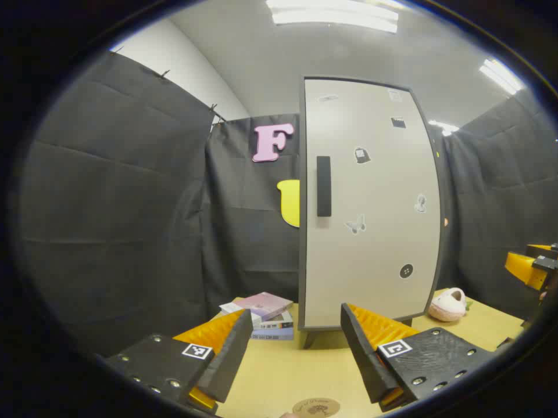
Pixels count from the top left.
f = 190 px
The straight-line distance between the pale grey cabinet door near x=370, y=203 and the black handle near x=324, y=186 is 0.116 meters.
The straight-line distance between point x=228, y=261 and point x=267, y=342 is 0.656 meters.
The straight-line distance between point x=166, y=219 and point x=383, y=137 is 1.030 meters.
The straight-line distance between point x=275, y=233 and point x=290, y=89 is 2.603 meters.
